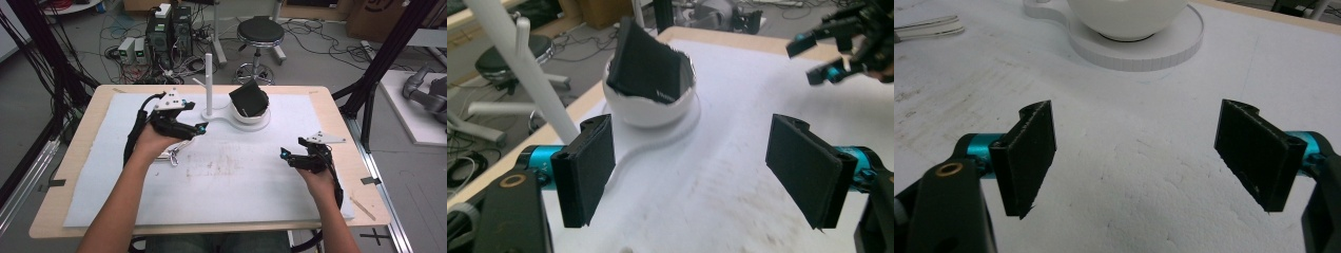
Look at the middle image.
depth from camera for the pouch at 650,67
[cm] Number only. 30.8
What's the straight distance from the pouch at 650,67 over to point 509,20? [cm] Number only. 16.7
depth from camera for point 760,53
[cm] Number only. 49.1
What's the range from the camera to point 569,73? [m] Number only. 1.829
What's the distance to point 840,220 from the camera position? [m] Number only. 0.240
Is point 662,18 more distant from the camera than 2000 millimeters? nope
